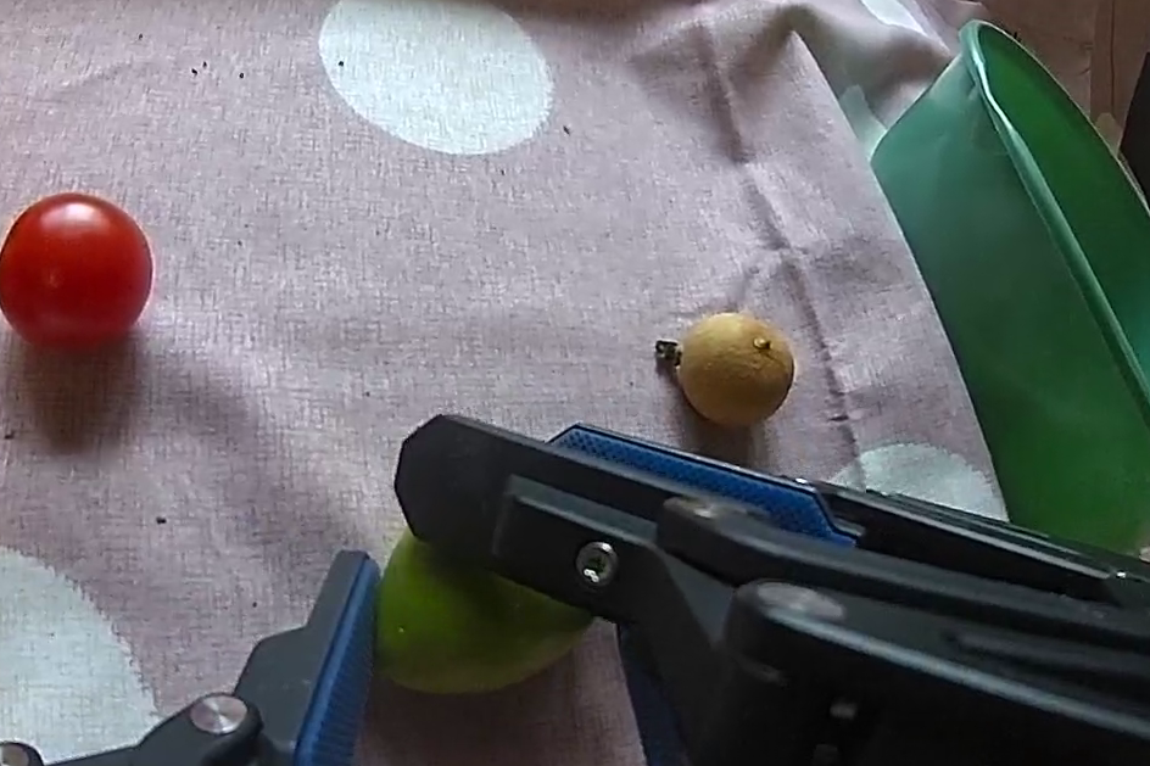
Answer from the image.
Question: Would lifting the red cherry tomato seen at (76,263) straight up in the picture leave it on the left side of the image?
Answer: yes

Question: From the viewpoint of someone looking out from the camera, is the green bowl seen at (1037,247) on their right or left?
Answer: right

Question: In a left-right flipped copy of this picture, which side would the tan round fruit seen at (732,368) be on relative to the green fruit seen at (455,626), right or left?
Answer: left

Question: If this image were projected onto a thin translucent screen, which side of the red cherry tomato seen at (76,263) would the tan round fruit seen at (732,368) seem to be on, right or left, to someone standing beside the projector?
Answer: right

